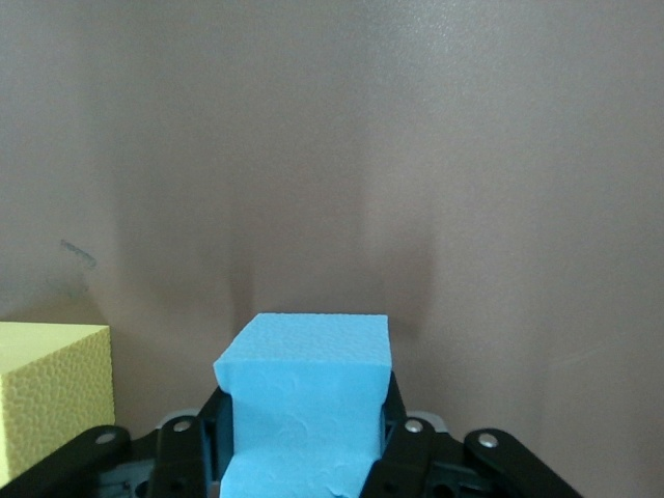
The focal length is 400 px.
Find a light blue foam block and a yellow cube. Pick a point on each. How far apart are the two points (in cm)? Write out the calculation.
Light blue foam block: pixel (305, 378), depth: about 13.0 cm
Yellow cube: pixel (56, 376), depth: about 16.2 cm
Gap in the image plane: about 10.4 cm
Depth gap = 16.2 - 13.0 = 3.2 cm
Total distance = sqrt(gap in the image plane^2 + depth gap^2) = sqrt(10.4^2 + 3.2^2) = 10.9 cm
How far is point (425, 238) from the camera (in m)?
0.182
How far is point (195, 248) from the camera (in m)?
0.188
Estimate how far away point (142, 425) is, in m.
0.200
